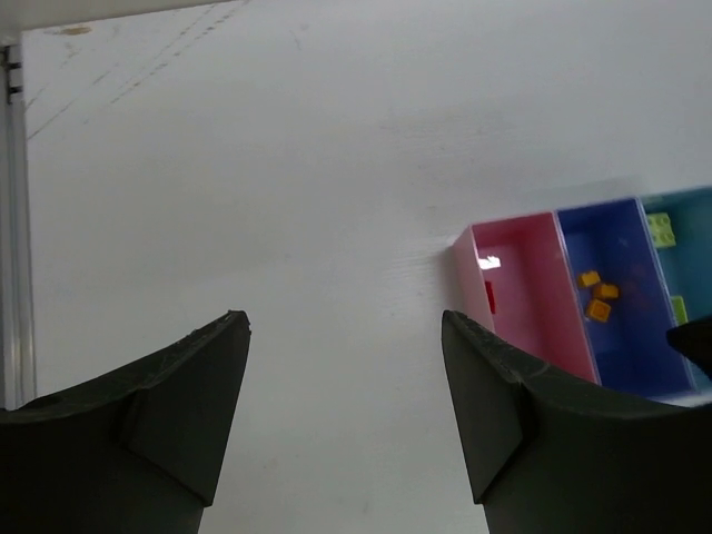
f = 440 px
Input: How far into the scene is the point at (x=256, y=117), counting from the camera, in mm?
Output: 452 mm
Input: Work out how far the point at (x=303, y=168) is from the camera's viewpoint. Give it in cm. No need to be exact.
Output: 44 cm
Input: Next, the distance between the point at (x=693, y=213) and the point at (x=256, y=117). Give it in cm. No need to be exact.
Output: 43 cm
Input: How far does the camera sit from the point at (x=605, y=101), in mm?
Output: 460 mm
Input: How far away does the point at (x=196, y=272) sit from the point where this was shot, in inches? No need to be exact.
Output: 17 in
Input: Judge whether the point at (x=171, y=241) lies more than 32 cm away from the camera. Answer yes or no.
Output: yes
